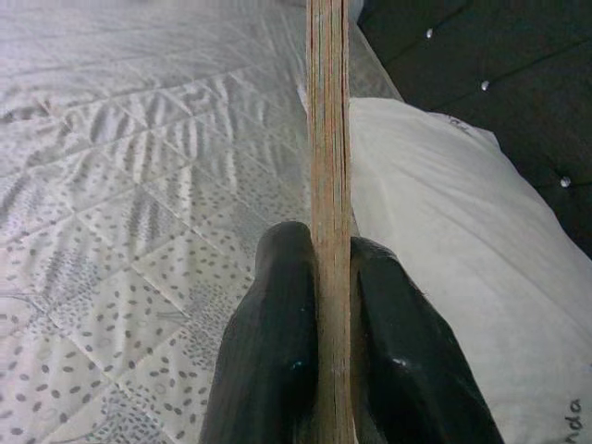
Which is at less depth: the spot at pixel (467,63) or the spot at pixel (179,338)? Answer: The spot at pixel (179,338)
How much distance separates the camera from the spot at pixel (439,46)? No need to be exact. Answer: 93 cm
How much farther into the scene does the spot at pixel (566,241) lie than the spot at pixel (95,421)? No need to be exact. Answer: 19 cm
